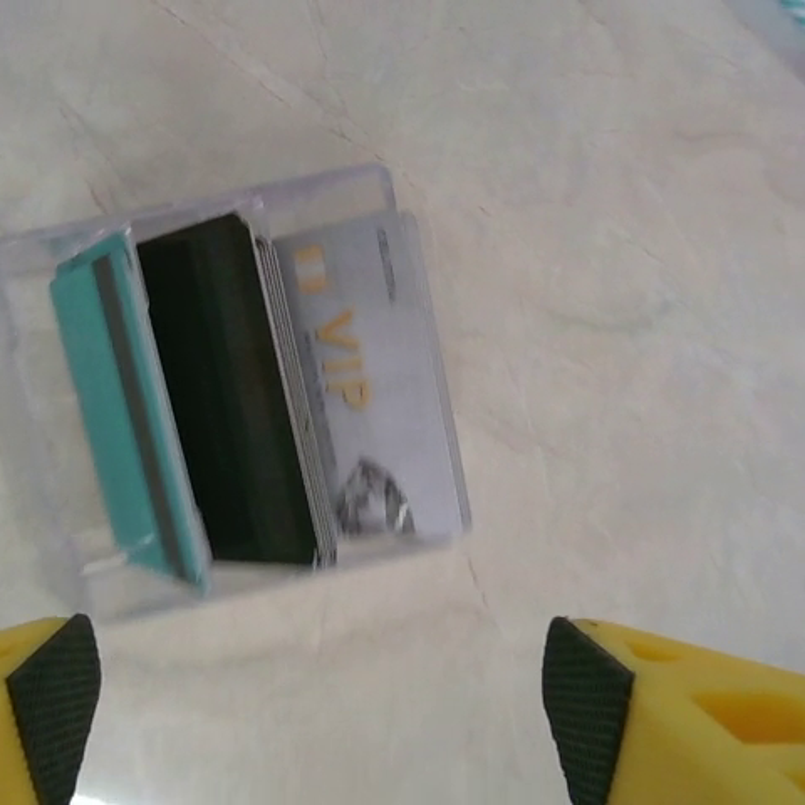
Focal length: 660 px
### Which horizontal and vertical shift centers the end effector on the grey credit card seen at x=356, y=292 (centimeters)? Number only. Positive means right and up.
1.0, 2.4

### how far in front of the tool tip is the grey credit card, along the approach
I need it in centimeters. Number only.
9.7

